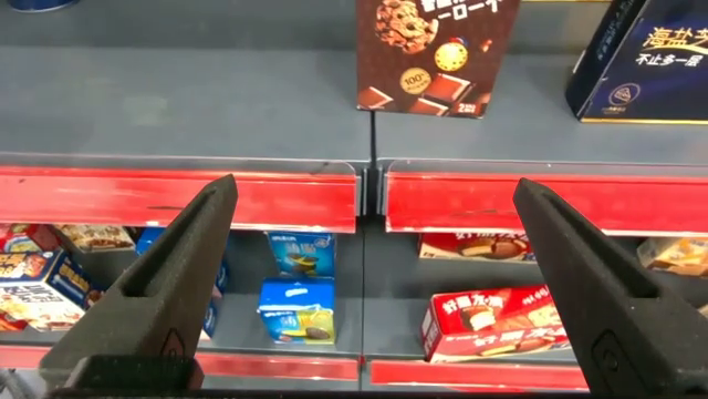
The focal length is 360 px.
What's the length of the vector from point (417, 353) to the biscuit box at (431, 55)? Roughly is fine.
0.40 meters
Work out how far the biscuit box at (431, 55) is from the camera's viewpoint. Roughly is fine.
0.23 meters
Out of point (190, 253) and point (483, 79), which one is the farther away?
point (483, 79)
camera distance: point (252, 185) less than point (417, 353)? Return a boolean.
true
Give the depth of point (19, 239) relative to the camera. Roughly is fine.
0.43 meters
